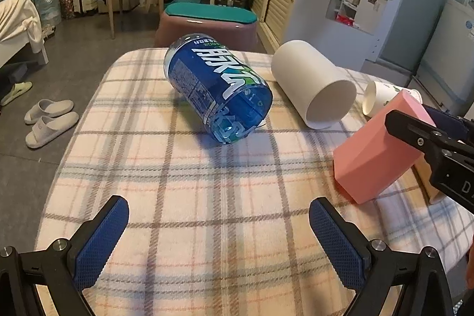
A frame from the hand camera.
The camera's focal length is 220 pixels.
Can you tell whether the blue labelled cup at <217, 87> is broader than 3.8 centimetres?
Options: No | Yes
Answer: Yes
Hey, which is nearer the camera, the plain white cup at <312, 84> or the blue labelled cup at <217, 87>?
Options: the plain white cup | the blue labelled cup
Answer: the blue labelled cup
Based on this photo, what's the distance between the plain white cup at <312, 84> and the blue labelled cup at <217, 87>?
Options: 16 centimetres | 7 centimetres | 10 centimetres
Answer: 10 centimetres
